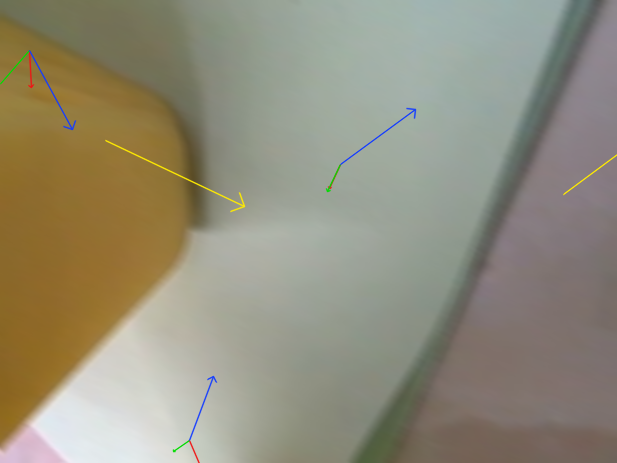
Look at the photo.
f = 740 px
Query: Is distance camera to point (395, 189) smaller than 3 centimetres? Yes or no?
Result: no
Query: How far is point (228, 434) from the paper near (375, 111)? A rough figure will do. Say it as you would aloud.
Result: five centimetres
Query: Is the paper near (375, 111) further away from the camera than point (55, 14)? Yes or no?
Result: no
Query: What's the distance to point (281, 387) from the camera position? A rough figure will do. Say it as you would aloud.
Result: eight centimetres
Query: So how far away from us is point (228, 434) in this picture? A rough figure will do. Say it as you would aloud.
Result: nine centimetres
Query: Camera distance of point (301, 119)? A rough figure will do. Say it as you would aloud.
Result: seven centimetres
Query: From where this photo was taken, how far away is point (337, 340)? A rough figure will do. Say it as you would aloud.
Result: eight centimetres
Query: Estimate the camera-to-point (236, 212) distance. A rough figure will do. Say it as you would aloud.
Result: eight centimetres
